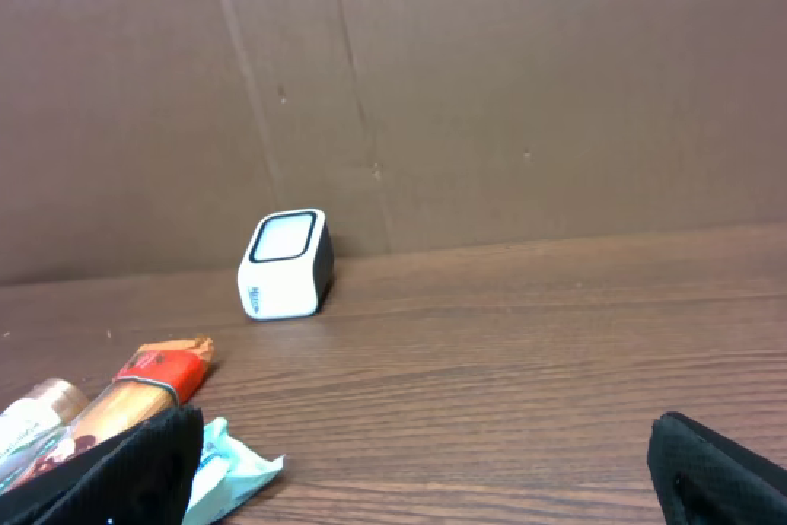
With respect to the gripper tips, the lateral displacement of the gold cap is twelve inches left.
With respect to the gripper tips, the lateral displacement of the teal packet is five inches left.
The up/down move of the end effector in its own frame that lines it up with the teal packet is seven inches down.
